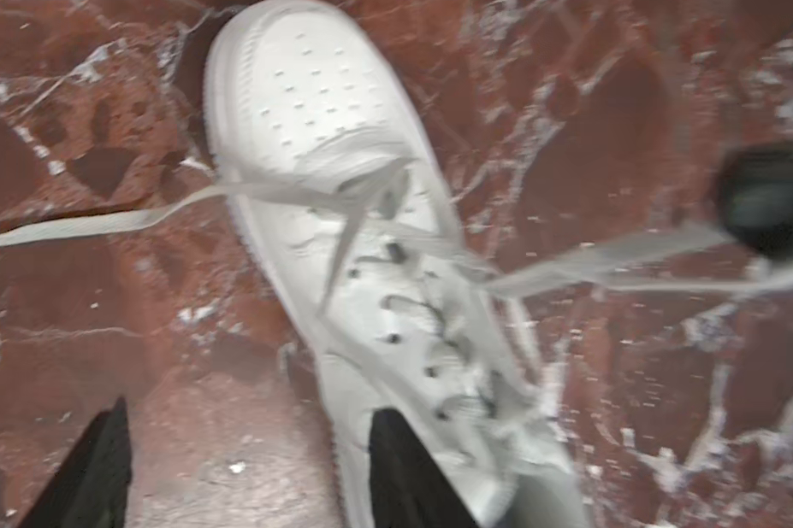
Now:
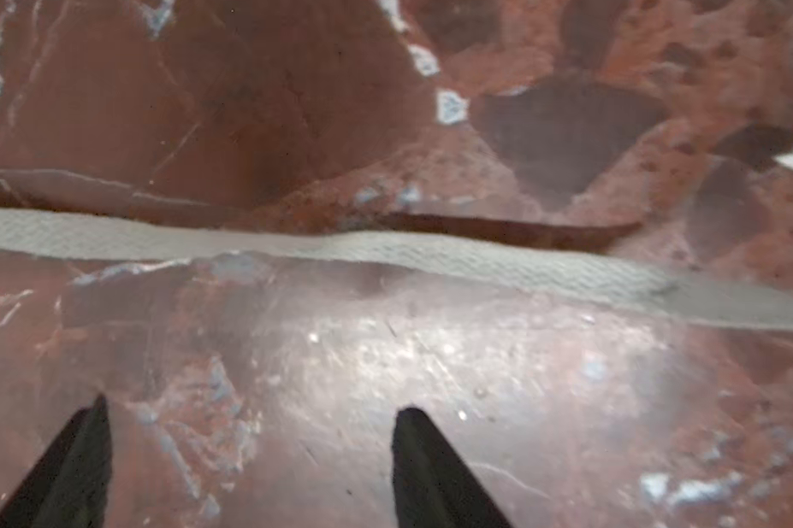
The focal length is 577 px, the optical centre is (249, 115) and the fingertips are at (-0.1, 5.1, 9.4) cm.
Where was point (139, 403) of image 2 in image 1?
out of view
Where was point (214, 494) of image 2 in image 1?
out of view
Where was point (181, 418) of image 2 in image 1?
out of view
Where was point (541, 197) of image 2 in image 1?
[101, 195]
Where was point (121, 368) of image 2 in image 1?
out of view
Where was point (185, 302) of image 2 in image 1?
out of view
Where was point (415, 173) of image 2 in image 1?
[48, 197]
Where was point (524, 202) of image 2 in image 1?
[95, 199]
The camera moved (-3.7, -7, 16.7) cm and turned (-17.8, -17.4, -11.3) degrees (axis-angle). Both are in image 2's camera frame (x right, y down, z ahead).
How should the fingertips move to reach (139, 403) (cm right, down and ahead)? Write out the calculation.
Match in image 1: out of view, so can't triangulate
Depth by eye ~ 12.6 cm
Right of the camera ~ -2.4 cm
Down from the camera ~ 5.9 cm
Offset = (right, down, depth) - fingertips = (-2.4, 5.9, 12.6) - (-0.1, 5.1, 9.4) = (-2.3, 0.8, 3.2) cm
Would closing now pinch that exact spot? no
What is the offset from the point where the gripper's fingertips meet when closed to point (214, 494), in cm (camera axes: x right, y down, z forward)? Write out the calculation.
Match in image 1: out of view, so can't triangulate
Depth by eye ~ 13.0 cm
Right of the camera ~ -0.8 cm
Down from the camera ~ 8.0 cm
Offset = (right, down, depth) - fingertips = (-0.8, 8.0, 13.0) - (-0.1, 5.1, 9.4) = (-0.7, 2.9, 3.6) cm
Would closing now pinch that exact spot? no
